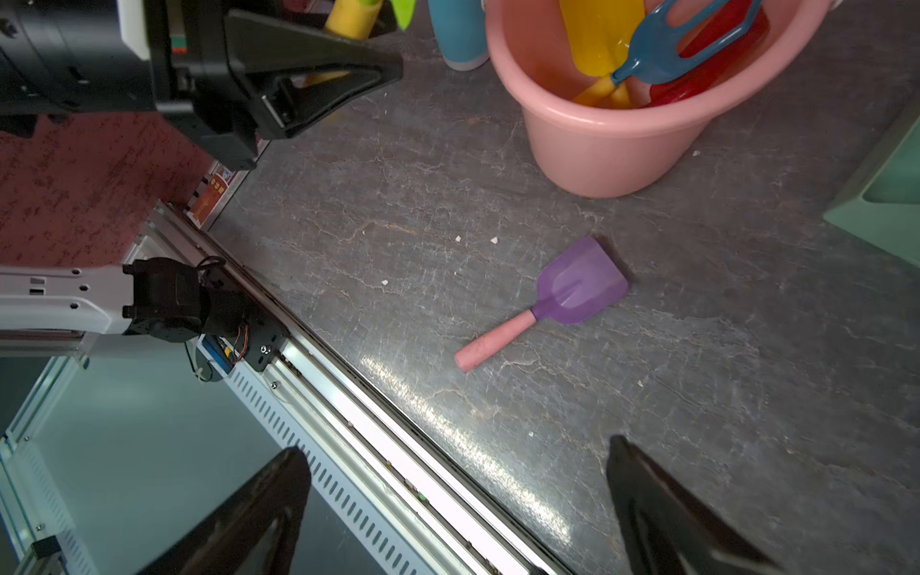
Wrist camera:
To be horizontally centred in the wrist-camera photo, does the blue fork at <667, 44> need to move right or left?
left
Give the sideways direction in the photo in which the purple spade at <580, 284> must be moved to align with the gripper.
left
Does the yellow scoop at <597, 35> lie to the right of the gripper in the frame?
yes
